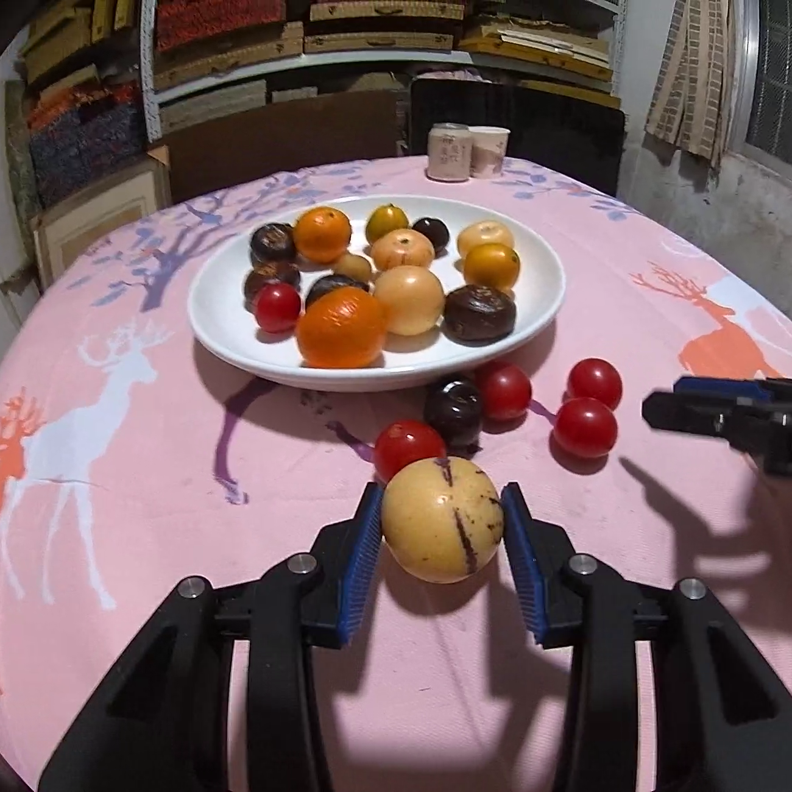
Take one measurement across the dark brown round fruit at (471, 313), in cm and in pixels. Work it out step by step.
Physical size: about 4.1 cm
Edges: (443, 311), (515, 318)
Apparent size = sqrt((515 - 443)^2 + (318 - 311)^2) = 72 px
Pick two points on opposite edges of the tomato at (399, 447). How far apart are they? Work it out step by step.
Physical size: about 2.6 cm
Edges: (374, 459), (436, 432)
Apparent size = sqrt((436 - 374)^2 + (459 - 432)^2) = 68 px
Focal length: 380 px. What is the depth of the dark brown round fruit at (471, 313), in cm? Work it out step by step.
Distance from the camera = focal length * physical size / apparent size = 380 * 4.1 / 72 = 21.6 cm
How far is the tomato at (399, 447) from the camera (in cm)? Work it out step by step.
Distance from the camera = focal length * physical size / apparent size = 380 * 2.6 / 68 = 14.5 cm
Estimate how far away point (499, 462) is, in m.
0.17
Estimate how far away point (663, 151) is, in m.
1.17
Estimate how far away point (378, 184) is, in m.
0.47
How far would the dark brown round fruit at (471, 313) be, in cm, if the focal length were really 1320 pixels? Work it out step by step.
Distance from the camera = focal length * physical size / apparent size = 1320 * 4.1 / 72 = 75.2 cm
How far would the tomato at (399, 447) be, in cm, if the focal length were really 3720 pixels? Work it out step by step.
Distance from the camera = focal length * physical size / apparent size = 3720 * 2.6 / 68 = 142.2 cm
